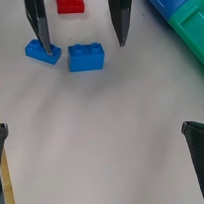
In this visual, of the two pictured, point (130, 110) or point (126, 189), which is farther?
point (130, 110)

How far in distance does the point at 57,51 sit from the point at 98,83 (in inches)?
1.97

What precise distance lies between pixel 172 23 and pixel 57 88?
13.2cm

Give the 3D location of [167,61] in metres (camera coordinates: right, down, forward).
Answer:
(0.065, -0.041, 0.264)

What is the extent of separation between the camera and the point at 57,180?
0.178m

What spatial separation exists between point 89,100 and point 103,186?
0.077 meters

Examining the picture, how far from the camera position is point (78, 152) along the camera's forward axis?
193 mm

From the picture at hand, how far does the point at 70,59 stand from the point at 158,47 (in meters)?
0.097

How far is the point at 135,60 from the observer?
0.856ft

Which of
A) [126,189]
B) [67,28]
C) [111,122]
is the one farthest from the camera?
[67,28]

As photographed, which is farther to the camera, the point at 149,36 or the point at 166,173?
the point at 149,36

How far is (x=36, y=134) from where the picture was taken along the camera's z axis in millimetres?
199

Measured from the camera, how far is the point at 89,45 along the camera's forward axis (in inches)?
9.67

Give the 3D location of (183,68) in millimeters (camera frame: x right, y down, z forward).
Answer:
(79, -32, 258)

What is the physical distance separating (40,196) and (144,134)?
9.2 centimetres

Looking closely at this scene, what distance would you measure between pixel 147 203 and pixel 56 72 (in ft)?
0.456

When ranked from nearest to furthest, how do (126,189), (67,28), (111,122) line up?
(126,189), (111,122), (67,28)

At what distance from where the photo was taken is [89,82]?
0.239 m

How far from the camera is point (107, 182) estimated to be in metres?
0.181

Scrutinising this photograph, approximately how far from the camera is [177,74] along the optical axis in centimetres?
25.3

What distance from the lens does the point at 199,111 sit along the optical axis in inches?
8.91

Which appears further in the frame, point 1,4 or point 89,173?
point 1,4

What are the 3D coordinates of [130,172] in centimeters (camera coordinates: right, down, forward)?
(2.0, 5.1, 18.7)
